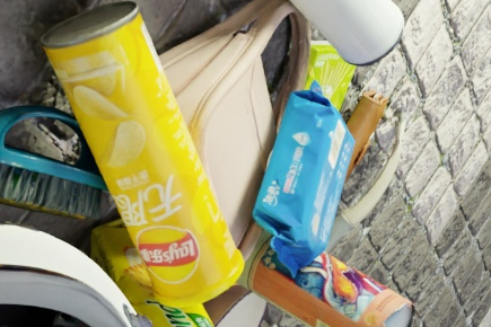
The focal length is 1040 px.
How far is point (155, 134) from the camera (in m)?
0.692
